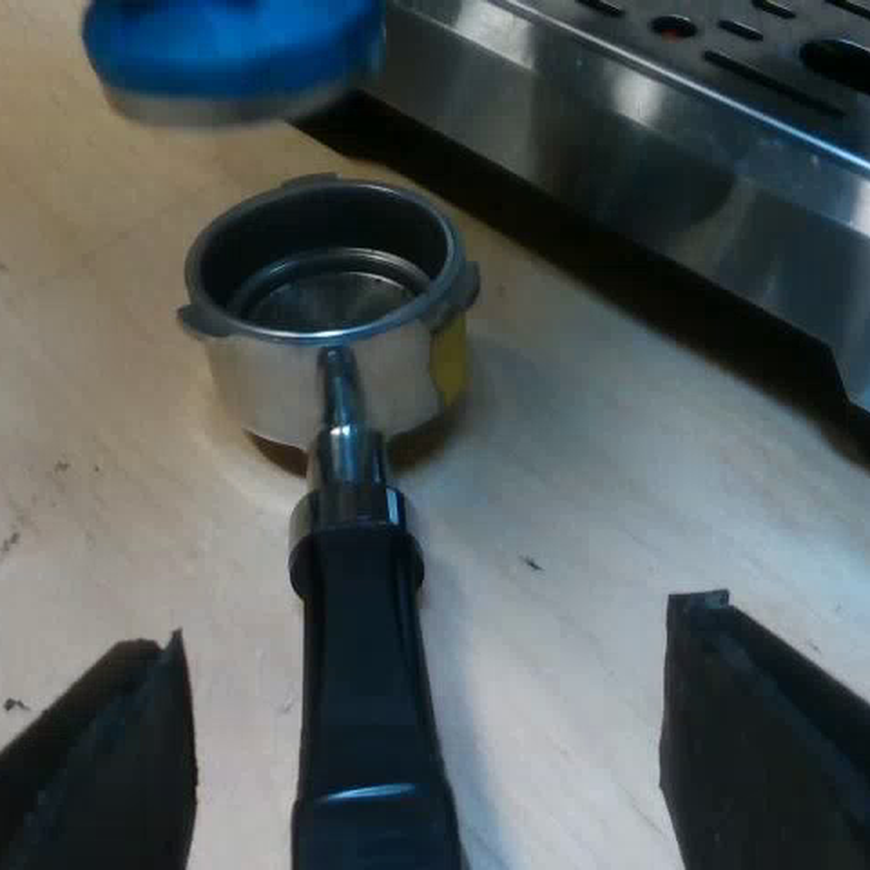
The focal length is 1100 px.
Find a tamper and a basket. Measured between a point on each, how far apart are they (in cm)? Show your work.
Tamper: pixel (232, 55), depth ≈ 17.1 cm
Basket: pixel (323, 299), depth ≈ 26.0 cm
Gap in the image plane ≈ 2.6 cm
Depth gap = 26.0 - 17.1 = 8.9 cm
Total distance = √(gap in the image plane² + depth gap²) = √(2.6² + 8.9²) = 9.3 cm
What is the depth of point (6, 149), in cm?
32.5
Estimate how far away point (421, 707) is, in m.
0.182
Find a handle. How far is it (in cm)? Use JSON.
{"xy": [368, 724], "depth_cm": 17.8}
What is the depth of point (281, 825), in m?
0.195
